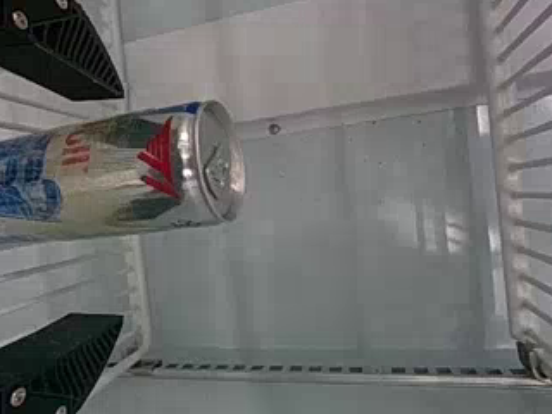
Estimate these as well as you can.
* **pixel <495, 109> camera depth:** 241 mm
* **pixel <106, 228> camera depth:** 153 mm
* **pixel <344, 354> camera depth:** 295 mm
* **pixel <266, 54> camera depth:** 288 mm
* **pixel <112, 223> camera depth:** 150 mm
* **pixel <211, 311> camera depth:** 323 mm
